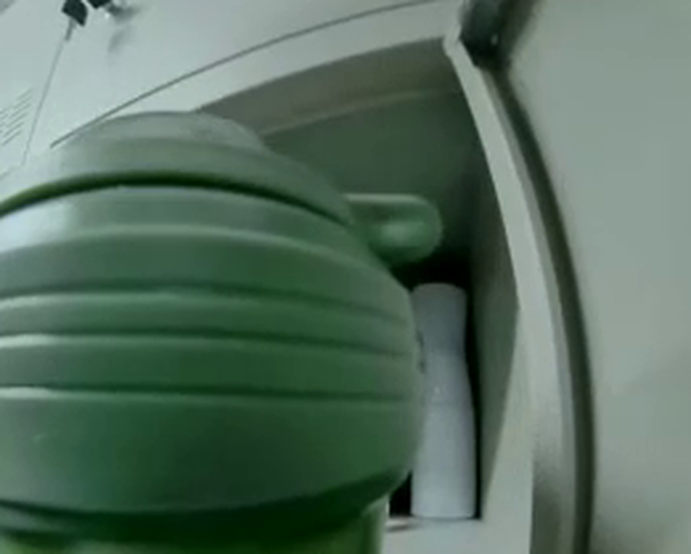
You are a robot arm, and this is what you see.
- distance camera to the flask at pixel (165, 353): 37 millimeters
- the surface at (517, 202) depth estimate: 135 millimeters
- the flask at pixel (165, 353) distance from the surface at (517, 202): 125 millimeters
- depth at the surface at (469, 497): 301 millimeters
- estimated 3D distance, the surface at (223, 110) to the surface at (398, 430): 187 millimeters
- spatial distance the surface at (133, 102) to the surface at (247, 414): 236 millimeters
